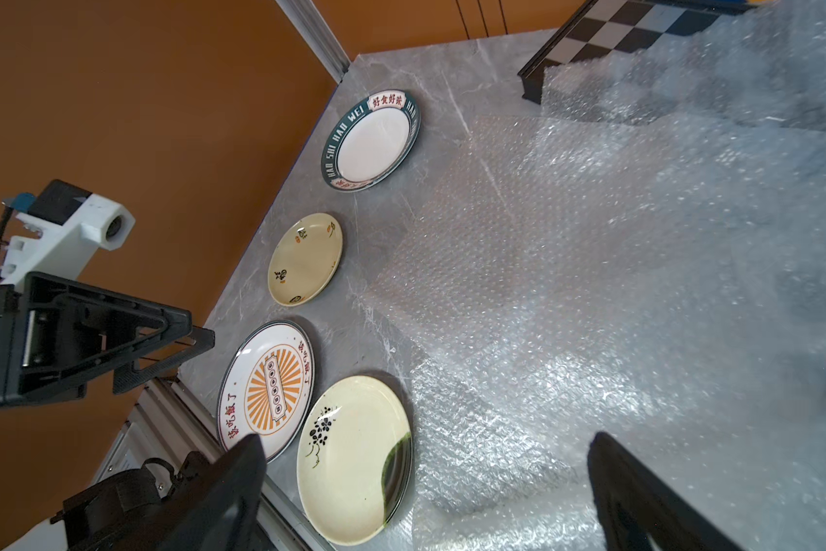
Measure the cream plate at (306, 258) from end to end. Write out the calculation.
True span ~ 15.4 cm
Edges: (280, 304), (330, 215)
Span in the image = sqrt((330 - 280)**2 + (304 - 215)**2) = 102 px
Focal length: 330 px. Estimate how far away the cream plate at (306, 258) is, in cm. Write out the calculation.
Distance from the camera = focal length * true span / span in the image = 330 * 15.4 / 102 = 49.8 cm
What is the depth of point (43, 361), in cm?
17.6
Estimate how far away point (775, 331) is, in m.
0.246
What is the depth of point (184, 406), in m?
0.535
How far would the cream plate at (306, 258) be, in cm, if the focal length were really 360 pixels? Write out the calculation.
Distance from the camera = focal length * true span / span in the image = 360 * 15.4 / 102 = 54.4 cm
